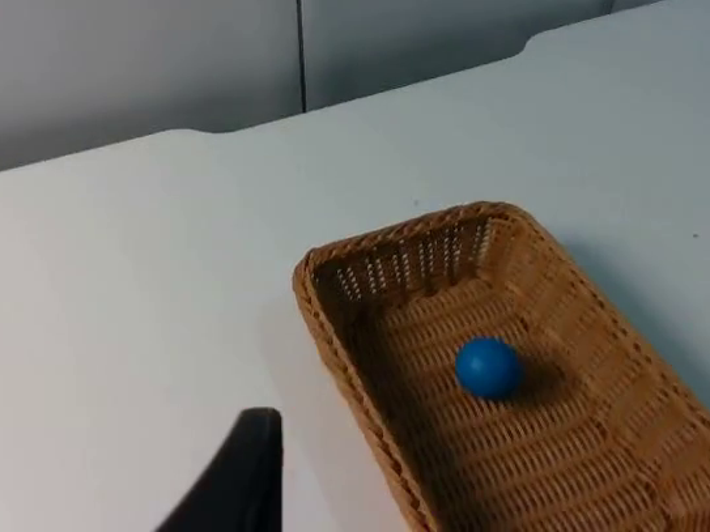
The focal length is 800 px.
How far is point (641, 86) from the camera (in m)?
0.842
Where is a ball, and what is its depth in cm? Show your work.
Position in the image: (487, 367)
Endpoints: (455, 369), (524, 369)
Apparent span = 524 − 455 = 69 px
Actual span ≈ 4.6 cm
Depth = focal length × actual span / apparent span = 800 × 4.6 / 69 = 53.3 cm
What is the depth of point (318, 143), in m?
0.789
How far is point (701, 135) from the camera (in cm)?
78.2
